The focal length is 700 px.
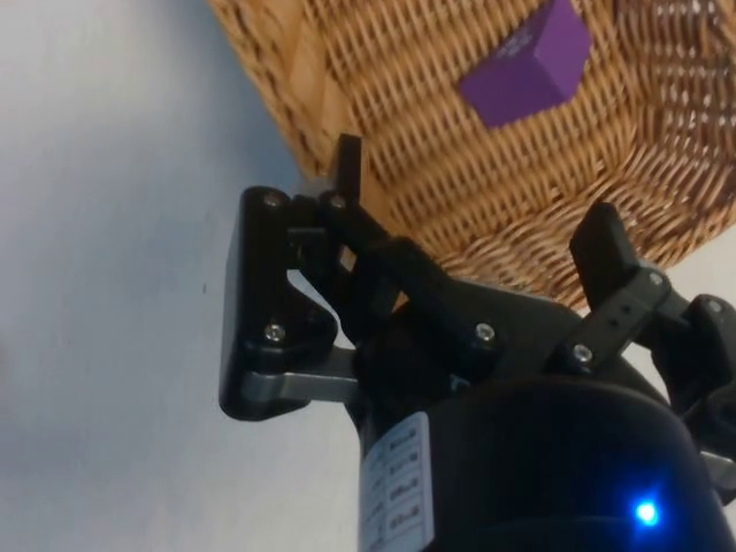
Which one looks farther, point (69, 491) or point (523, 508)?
point (69, 491)

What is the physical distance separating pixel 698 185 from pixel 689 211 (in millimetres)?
13

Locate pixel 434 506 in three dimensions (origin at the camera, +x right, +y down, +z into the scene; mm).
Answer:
(10, 33, 107)

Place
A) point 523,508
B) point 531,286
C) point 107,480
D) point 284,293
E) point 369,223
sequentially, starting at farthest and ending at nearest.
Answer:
point 107,480
point 531,286
point 369,223
point 284,293
point 523,508

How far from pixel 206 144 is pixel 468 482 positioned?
256mm

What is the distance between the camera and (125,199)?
333mm

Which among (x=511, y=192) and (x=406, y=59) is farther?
(x=511, y=192)

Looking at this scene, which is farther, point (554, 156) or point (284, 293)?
point (554, 156)

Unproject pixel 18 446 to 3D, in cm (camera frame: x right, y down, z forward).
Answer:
(-19.6, 8.9, 39.5)

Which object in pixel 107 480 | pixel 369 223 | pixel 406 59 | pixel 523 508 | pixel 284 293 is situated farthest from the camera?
pixel 107 480

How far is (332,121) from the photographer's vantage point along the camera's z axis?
292 millimetres

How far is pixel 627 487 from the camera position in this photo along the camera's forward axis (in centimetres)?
10.6

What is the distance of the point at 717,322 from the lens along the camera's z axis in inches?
6.68

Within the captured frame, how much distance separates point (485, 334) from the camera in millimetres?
140

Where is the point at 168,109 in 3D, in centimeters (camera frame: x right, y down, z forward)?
(-9.0, -8.0, 31.6)

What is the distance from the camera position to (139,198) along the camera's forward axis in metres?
0.334

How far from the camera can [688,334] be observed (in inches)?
6.93

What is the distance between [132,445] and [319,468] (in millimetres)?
112

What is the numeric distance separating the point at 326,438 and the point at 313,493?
46mm

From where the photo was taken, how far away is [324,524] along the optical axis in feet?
1.526

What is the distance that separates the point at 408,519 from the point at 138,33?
26.0 centimetres

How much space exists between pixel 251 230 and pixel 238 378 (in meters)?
0.040

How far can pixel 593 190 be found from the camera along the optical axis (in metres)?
0.363
